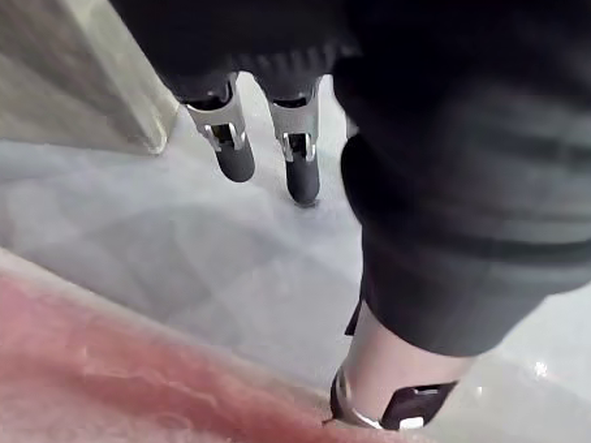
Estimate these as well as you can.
distance camera to the surface at (523,203): 5 cm
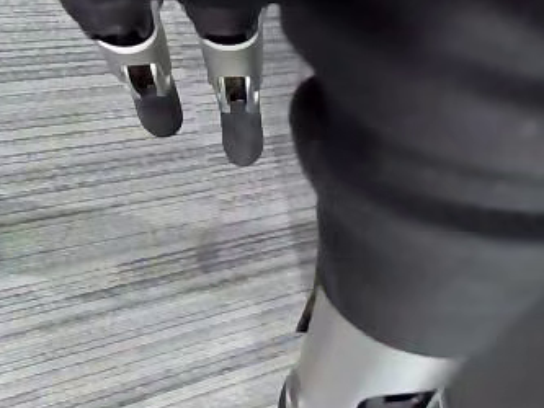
distance camera to the striped floor near (57,240): 56 cm
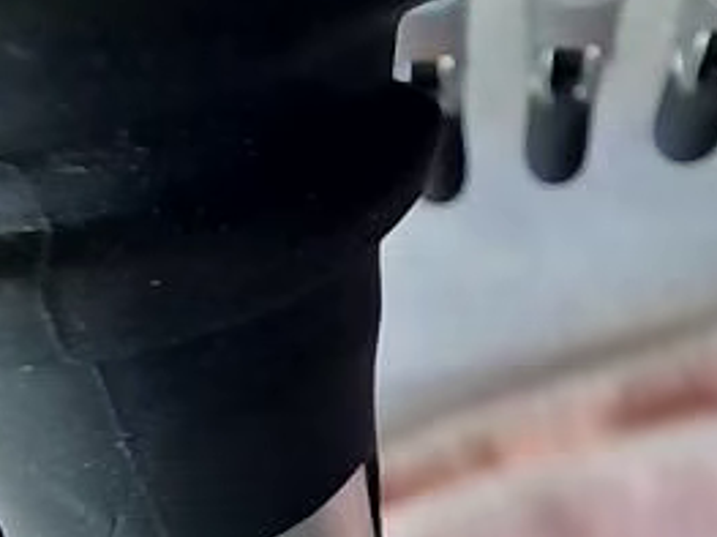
distance camera to the surface at (178,252): 6 cm
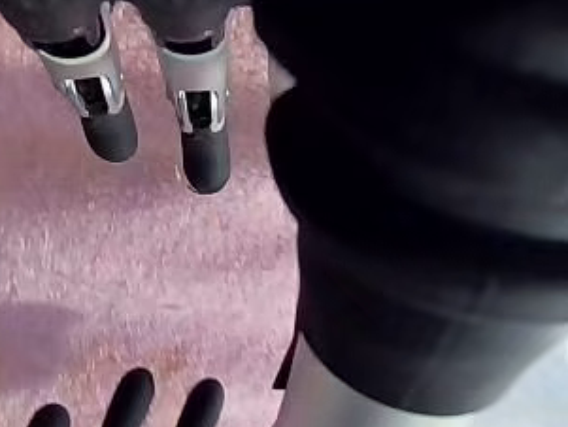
distance camera to the surface at (157,17): 11 cm
